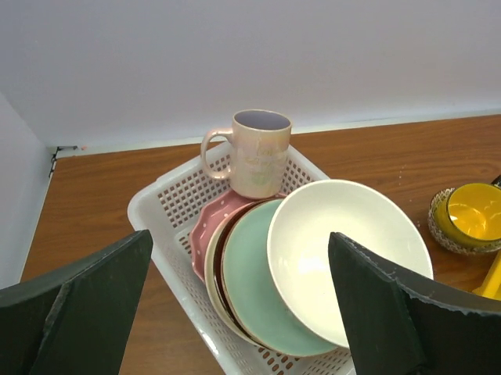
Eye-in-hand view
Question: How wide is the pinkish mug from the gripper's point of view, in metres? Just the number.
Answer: 0.125

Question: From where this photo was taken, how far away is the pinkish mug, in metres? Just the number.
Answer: 0.409

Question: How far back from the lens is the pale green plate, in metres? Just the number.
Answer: 0.350

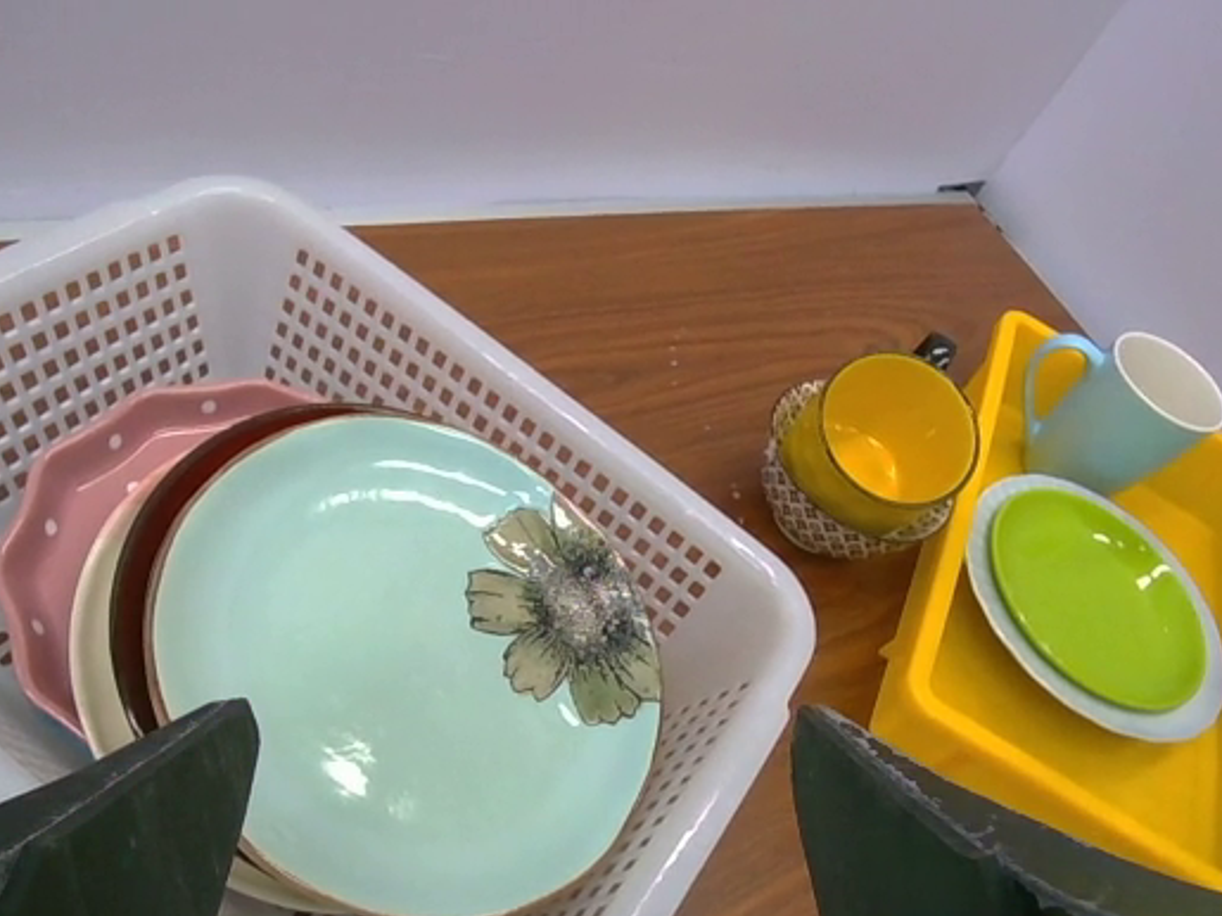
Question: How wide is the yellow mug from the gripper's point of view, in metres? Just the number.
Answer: 0.101

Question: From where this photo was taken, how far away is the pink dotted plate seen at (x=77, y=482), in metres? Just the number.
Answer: 0.381

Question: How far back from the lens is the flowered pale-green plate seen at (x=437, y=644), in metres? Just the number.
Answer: 0.358

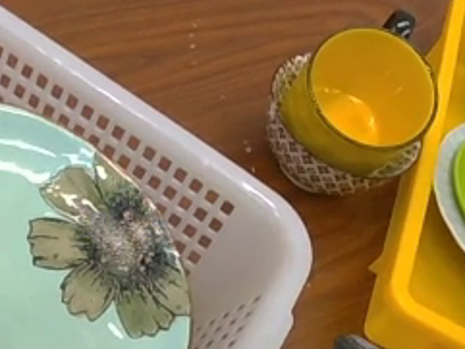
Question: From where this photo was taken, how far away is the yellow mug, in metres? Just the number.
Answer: 0.532

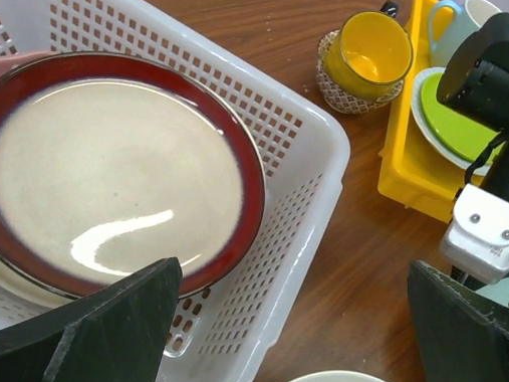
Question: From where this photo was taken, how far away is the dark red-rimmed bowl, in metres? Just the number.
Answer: 0.269

